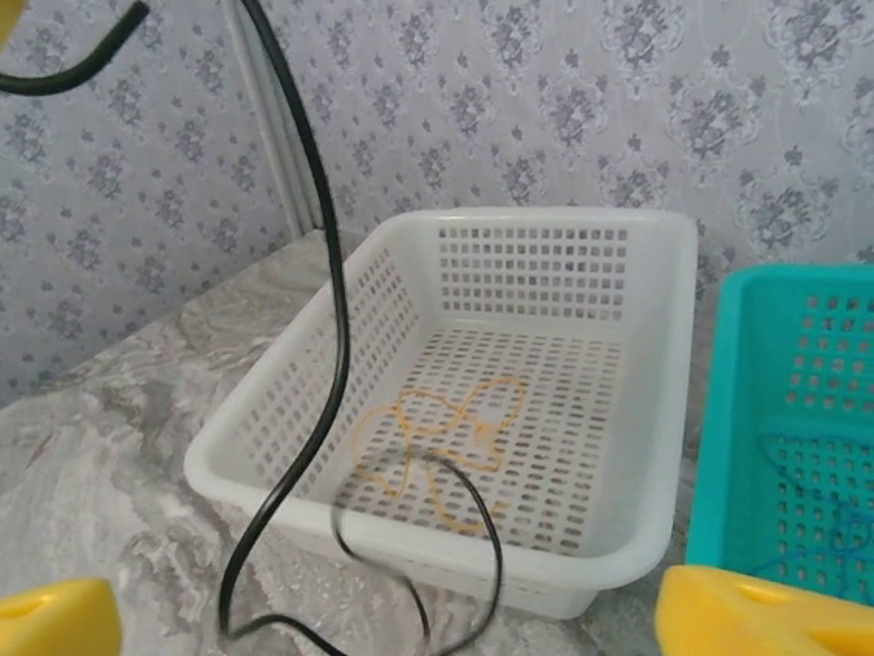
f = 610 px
gap between jaw tips and the teal basket at column 783, row 511? Round it.
Answer: roughly 37 cm
